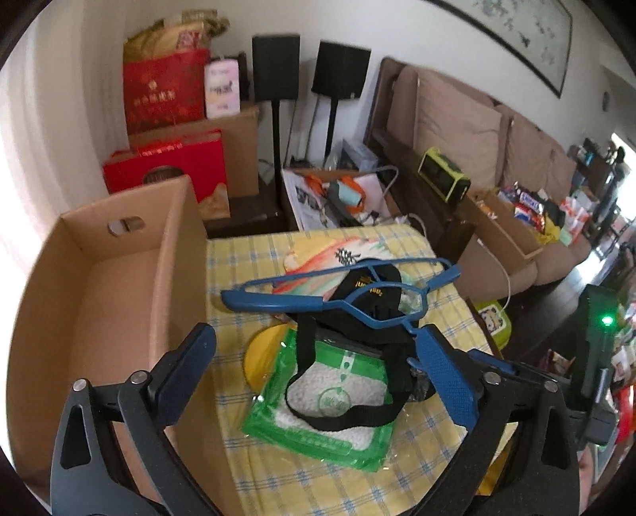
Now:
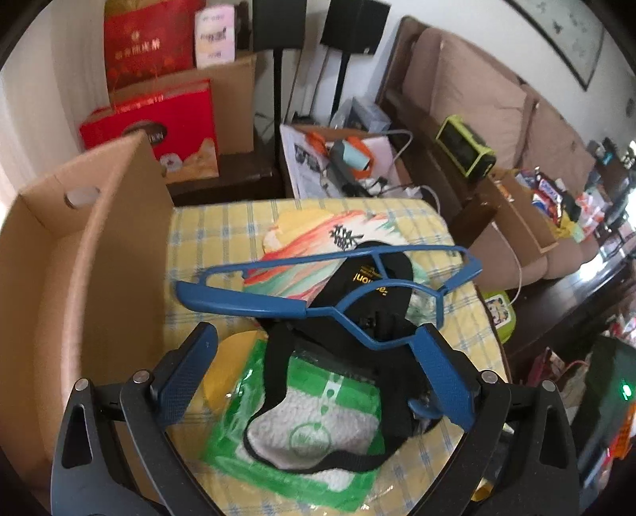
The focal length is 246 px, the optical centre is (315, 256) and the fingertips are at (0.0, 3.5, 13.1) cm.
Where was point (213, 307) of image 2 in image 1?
[254, 305]
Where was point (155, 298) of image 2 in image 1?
[202, 305]
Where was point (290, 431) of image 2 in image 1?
[318, 396]
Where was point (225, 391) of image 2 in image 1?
[263, 372]
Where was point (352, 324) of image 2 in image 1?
[358, 311]
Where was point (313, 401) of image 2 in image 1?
[334, 371]
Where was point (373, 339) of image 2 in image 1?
[376, 320]
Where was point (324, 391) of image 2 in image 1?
[341, 364]
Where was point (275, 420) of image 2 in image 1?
[306, 388]
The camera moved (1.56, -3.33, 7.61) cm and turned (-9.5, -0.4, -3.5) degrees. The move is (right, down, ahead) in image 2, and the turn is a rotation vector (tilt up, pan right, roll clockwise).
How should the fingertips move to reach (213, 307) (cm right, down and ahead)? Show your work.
Same point in image 1: (254, 305)
Lens distortion: small
Without the rotation = (254, 305) rotated by (9.5, 0.4, 3.5) degrees = (255, 260)
Parallax in y = 260 - 307 = -47 px
Pixels from centre = 260 - 256 = 4 px
Depth = (focal length * move down - pixels from centre * move ahead) / parallax = (246 * (-3.33) - 4 * 7.61) / (-47) = (-819.18 - 30.44) / (-47) = -849.62 / (-47) = 18.1 cm
Right of the camera ~ -8.1 cm
Down from the camera ~ 4.1 cm
From the fingertips = (right, down, depth) - fingertips = (-8.1, 4.1, 18.1) - (0.0, 3.5, 13.1) = (-8.1, 0.6, 5.0) cm
Would closing now pinch that exact spot? no
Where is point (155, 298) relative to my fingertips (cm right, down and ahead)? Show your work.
Same point in image 1: (202, 305)
Lens distortion: too large to triangulate
Depth ~ 18.8 cm
Right of the camera ~ -14.6 cm
Down from the camera ~ 3.9 cm
From the fingertips = (right, down, depth) - fingertips = (-14.6, 3.9, 18.8) - (0.0, 3.5, 13.1) = (-14.6, 0.4, 5.7) cm
Would closing now pinch that exact spot? no
